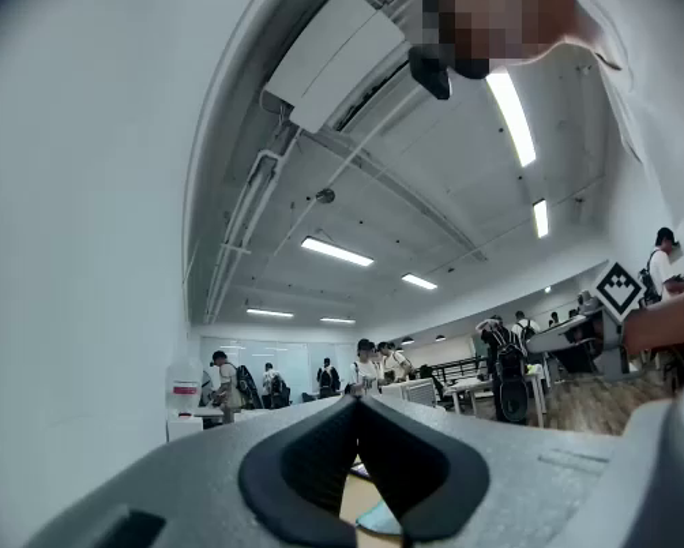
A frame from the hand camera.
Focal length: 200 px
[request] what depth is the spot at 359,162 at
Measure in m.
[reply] 2.539 metres
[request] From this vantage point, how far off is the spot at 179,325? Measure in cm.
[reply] 217.5 centimetres
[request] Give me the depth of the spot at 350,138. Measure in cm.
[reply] 215.1 centimetres
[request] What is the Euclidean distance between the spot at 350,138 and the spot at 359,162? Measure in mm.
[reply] 418 millimetres
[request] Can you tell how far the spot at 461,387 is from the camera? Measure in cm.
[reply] 242.3 centimetres
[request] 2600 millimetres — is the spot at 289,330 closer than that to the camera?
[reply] Nope
